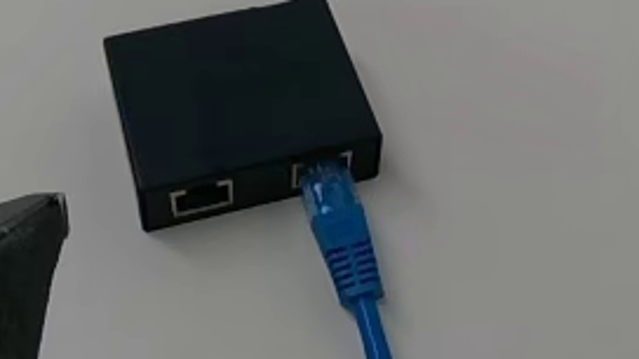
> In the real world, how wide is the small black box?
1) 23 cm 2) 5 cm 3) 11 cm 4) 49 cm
2
